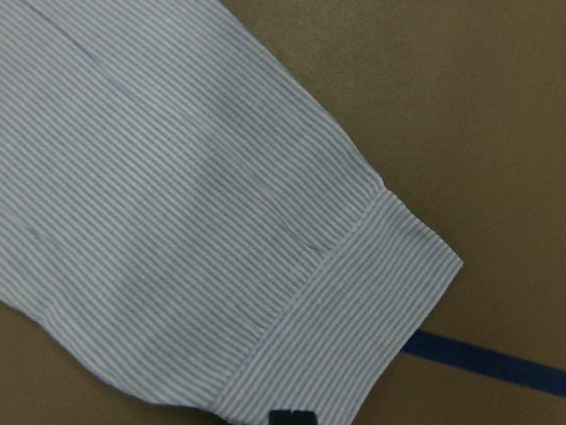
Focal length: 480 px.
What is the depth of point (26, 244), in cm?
17.7
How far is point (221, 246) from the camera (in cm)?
18.0
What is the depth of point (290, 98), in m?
0.191
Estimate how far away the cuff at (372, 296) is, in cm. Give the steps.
Actual span ≈ 8.6 cm
Edge pixels: (283, 409), (427, 228)
Apparent span = √((427 - 283)² + (409 - 228)²) = 231 px
Distance from the camera = focal length · actual span / apparent span = 480 · 8.6 / 231 = 17.9 cm
